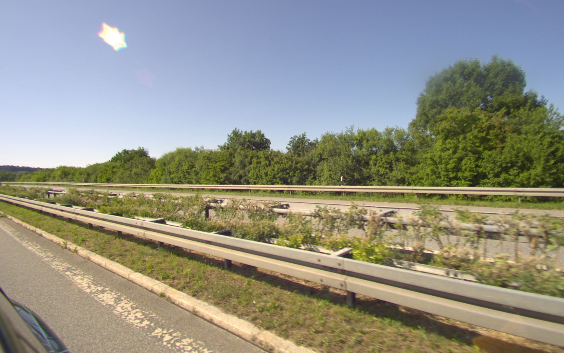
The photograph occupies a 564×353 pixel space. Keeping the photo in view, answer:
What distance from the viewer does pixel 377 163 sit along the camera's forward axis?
18.8 m

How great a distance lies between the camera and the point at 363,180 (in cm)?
1969

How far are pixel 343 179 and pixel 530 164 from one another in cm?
961

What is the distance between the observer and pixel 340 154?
20.9 metres

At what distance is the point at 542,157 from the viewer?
43.7 ft

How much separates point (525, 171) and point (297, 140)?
31975 mm

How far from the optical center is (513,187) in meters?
14.1

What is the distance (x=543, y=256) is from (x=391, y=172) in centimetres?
1683

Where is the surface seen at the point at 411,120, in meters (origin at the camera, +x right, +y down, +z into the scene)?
(13.55, -5.75, 31.85)

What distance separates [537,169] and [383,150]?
23.9 feet

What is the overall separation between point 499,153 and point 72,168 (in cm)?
8656

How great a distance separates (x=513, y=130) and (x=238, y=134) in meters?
37.5

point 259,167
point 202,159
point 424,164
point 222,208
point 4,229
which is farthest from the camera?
point 202,159

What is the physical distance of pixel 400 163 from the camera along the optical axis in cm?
1811

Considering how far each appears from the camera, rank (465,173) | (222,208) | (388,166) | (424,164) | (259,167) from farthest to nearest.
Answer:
1. (259,167)
2. (388,166)
3. (424,164)
4. (465,173)
5. (222,208)

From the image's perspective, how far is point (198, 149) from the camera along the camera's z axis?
35.2m

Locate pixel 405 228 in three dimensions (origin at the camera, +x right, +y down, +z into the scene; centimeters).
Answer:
(142, 58, 349)

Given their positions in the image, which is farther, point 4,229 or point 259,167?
point 259,167

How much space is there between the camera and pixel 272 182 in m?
24.5

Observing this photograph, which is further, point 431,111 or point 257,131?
point 257,131

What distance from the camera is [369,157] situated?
1944cm

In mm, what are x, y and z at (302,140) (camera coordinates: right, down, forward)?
(2936, -5104, 43887)

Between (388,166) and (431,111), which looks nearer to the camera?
(388,166)
